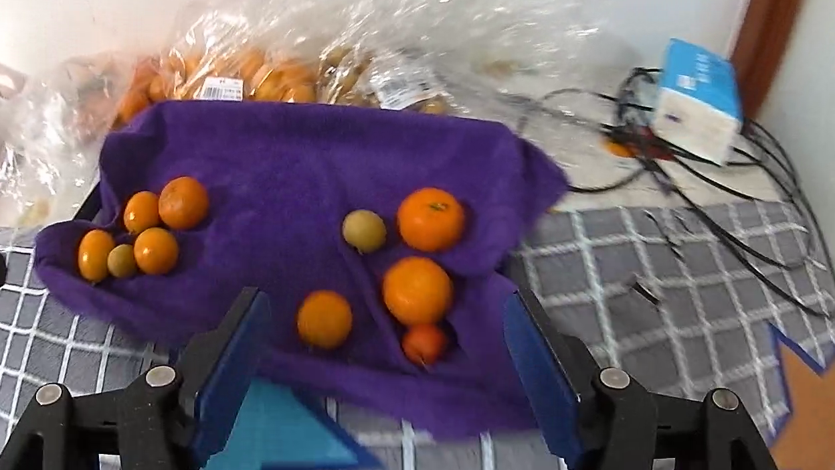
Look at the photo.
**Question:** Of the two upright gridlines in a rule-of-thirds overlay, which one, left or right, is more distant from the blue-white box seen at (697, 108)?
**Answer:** left

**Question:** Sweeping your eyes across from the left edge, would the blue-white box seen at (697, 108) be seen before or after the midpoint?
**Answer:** after

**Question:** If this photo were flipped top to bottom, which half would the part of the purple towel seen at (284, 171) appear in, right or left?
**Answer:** left

